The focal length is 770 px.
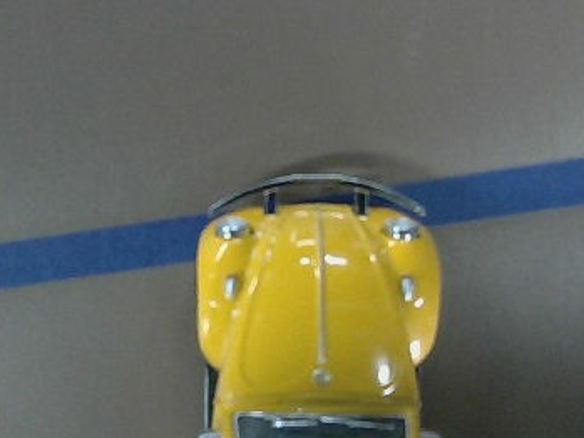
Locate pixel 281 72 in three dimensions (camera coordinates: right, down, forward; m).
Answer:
(-0.002, -0.031, 0.168)

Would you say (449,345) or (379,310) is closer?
(379,310)

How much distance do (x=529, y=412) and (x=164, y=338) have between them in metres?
0.08

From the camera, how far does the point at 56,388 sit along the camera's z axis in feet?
0.56

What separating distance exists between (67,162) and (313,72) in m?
0.06

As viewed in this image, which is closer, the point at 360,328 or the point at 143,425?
the point at 360,328

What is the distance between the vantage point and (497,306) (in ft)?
0.57

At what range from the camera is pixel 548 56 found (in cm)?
16.9

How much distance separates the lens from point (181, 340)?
6.77 inches

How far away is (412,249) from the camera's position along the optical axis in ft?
0.50

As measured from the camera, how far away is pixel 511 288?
0.568ft

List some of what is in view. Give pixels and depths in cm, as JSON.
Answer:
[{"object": "car", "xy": [318, 437], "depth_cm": 13.8}]

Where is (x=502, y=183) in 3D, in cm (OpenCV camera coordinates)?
(4.6, -0.8, 17.1)

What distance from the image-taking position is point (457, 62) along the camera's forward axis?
6.65 inches

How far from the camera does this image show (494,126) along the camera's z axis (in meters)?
0.17
